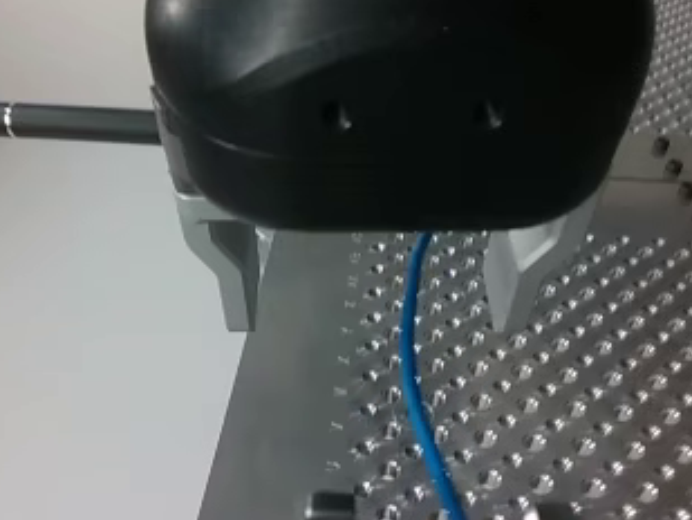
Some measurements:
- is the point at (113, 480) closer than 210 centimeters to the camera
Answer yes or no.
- Yes.
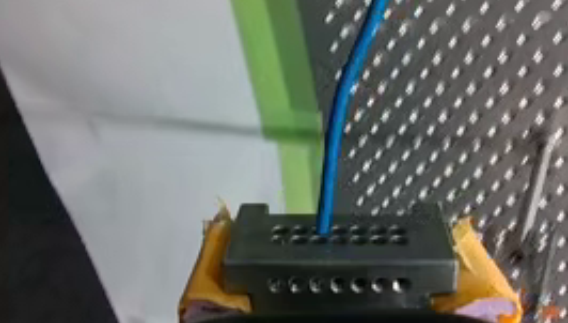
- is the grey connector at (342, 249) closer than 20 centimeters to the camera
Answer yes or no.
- Yes.
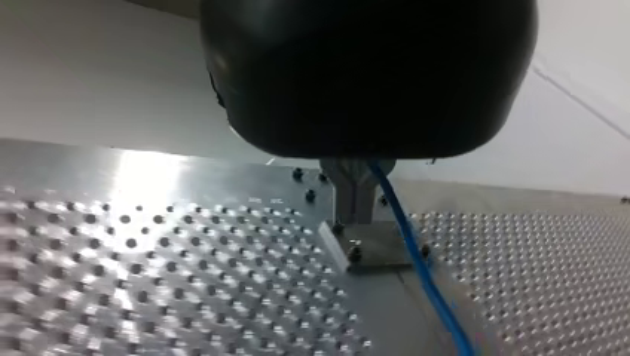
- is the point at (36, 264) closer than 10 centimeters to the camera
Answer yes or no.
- No.
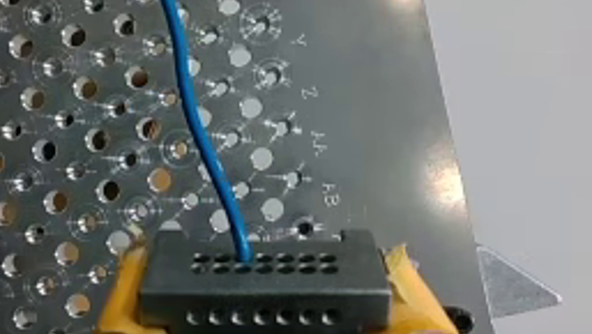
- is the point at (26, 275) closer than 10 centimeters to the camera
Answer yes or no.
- No.
